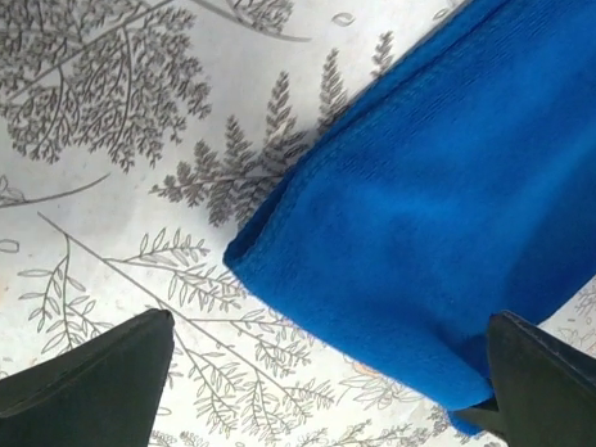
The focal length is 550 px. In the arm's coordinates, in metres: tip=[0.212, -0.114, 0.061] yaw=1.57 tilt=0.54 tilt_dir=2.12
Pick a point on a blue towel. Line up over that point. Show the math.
Blue towel: at (488, 174)
Going straight down, the gripper lands at: (277, 253)
Gap right in the picture: about 0.091 m
Gap up in the picture: about 0.003 m
Picture right, in the arm's axes = (cos(yaw), sin(yaw)) = (cos(1.57), sin(1.57)) = (0.001, 1.000)
Picture up, in the arm's axes = (-sin(yaw), cos(yaw)) = (-1.000, 0.001)
Move = gap right * picture right + gap up * picture up = 0.091 * (0.001, 1.000) + 0.003 * (-1.000, 0.001) = (-0.003, 0.091) m
Target = tip + move = (0.212, -0.114) + (-0.003, 0.091) = (0.209, -0.023) m
Distance to move = sqrt((-0.003)^2 + 0.091^2) = 0.091 m
Already lined up (within 0.02 m)? 0.091 >= 0.02, so no
